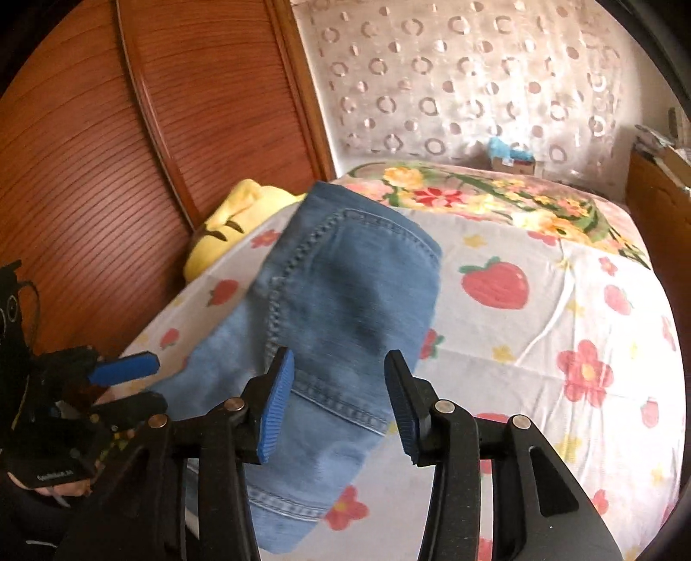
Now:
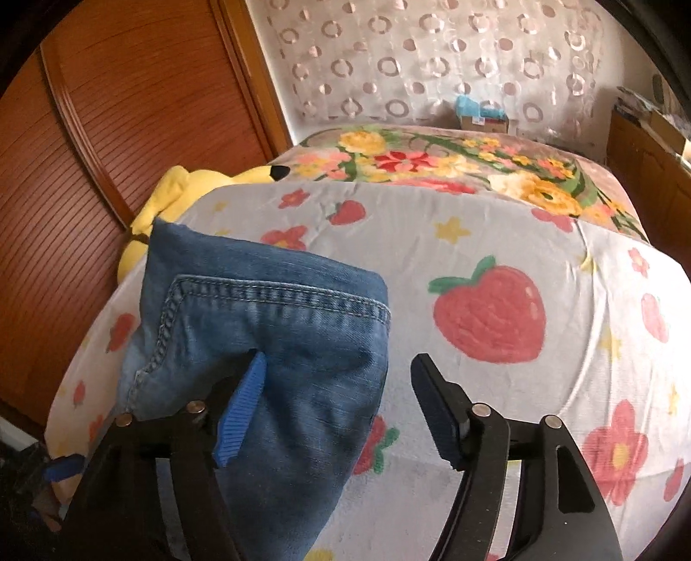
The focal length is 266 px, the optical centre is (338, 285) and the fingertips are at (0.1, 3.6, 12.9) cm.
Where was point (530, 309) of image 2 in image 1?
[519, 284]
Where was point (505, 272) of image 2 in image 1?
[505, 265]
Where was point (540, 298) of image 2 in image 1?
[526, 279]
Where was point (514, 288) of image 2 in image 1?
[510, 273]
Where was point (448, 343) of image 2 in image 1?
[470, 297]
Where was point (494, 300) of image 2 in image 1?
[497, 278]
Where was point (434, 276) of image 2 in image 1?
[462, 264]
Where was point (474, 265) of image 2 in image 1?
[487, 260]
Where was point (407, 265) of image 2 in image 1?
[446, 258]
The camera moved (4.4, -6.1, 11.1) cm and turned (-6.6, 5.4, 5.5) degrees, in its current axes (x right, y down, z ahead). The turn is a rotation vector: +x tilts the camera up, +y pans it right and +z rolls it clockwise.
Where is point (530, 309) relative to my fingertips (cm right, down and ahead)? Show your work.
Same point in image 1: (519, 284)
Lens distortion: too large to triangulate
Depth by eye ≈ 13.6 cm
Right of the camera ≈ 12.2 cm
Down from the camera ≈ 1.5 cm
Offset = (right, down, depth) - fingertips = (12.2, 1.5, 13.6) - (0.1, 3.6, 12.9) = (12.1, -2.1, 0.7) cm
Would the fingertips close on that exact spot? no
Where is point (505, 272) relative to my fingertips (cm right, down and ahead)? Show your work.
Same point in image 1: (505, 265)
Lens distortion: too large to triangulate
Depth by eye ≈ 15.7 cm
Right of the camera ≈ 11.5 cm
Down from the camera ≈ -0.9 cm
Offset = (right, down, depth) - fingertips = (11.5, -0.9, 15.7) - (0.1, 3.6, 12.9) = (11.4, -4.5, 2.8) cm
Would the fingertips close on that exact spot? no
